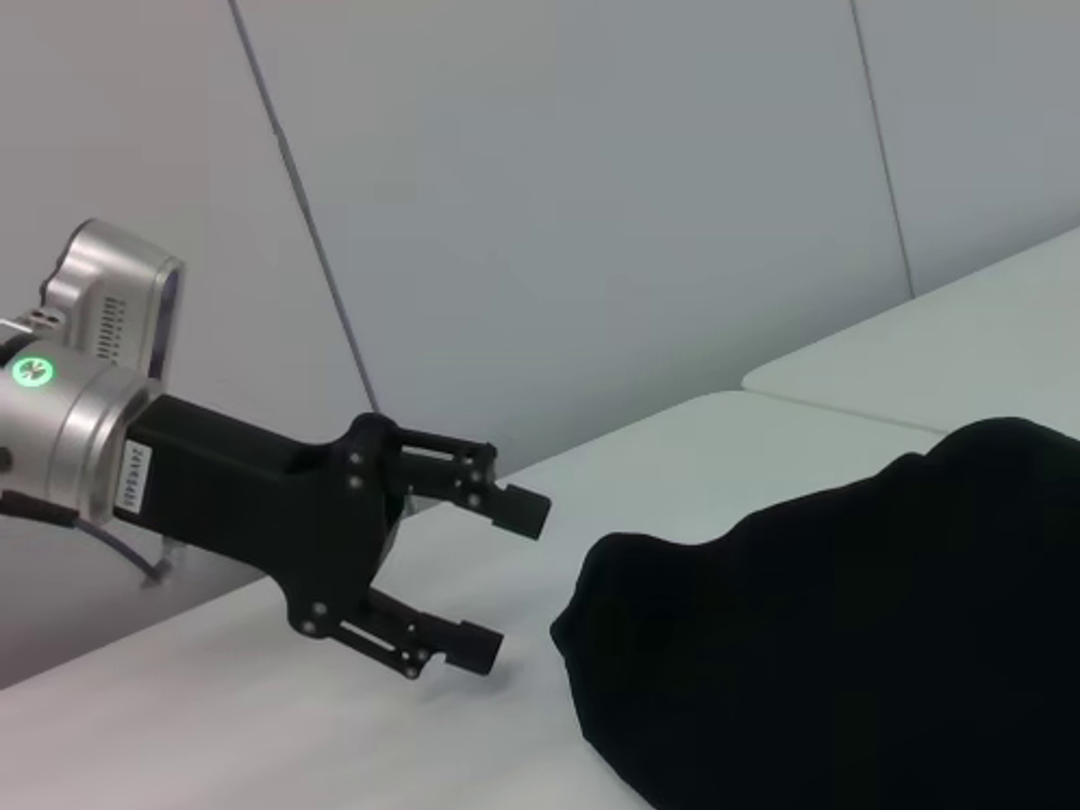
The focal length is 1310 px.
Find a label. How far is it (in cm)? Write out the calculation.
Pixel: (137, 454)
Endpoints: (126, 510), (139, 444)
Apparent size = sqrt((139 - 126)^2 + (510 - 444)^2) = 67 px
Physical size: about 2.6 cm
Depth = focal length * physical size / apparent size = 1310 * 2.6 / 67 = 50.8 cm
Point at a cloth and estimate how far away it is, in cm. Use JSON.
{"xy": [1031, 661], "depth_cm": 44.8}
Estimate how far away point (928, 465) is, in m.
0.61
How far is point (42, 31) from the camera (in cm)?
71.4
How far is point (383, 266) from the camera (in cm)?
81.5
